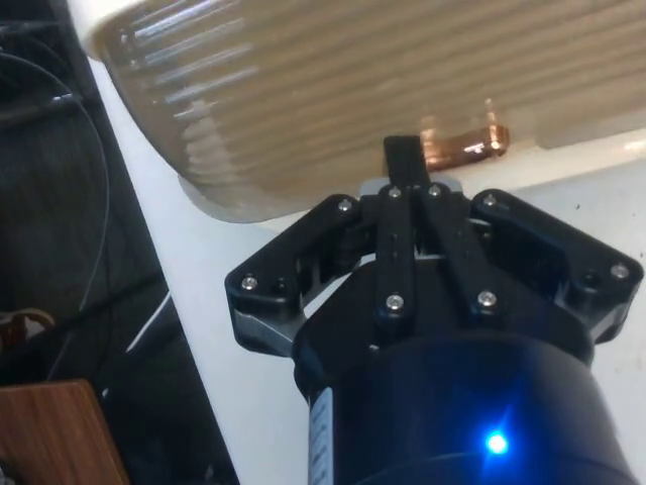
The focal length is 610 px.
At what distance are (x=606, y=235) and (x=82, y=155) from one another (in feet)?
4.66

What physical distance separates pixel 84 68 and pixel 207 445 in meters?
1.05

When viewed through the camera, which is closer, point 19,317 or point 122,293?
point 122,293

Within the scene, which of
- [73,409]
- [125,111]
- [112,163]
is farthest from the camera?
[112,163]

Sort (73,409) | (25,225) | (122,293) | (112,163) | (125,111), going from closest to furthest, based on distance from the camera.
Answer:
1. (125,111)
2. (73,409)
3. (122,293)
4. (112,163)
5. (25,225)

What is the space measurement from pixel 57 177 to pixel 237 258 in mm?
1251

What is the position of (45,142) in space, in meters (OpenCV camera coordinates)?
(-0.726, -0.287, 1.612)

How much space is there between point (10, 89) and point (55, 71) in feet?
0.38

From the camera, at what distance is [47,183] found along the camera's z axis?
1653 millimetres

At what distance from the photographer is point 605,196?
448mm

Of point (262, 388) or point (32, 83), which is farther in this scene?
point (32, 83)

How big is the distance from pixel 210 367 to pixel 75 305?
1.28 meters

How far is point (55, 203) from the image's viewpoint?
166.7 cm

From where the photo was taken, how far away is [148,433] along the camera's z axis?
1.81 m

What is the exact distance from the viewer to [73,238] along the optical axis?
1.69 m

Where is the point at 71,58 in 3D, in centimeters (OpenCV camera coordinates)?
(-59.9, -46.1, 146.4)

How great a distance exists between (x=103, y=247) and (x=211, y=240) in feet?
2.80

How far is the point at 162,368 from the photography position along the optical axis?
1.71 meters

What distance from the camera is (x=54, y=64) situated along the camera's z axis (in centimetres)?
143.7

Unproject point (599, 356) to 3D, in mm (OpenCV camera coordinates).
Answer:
(214, 80, 485)

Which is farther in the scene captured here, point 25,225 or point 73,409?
point 25,225

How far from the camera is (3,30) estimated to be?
4.136 feet

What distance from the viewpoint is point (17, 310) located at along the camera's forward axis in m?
1.84
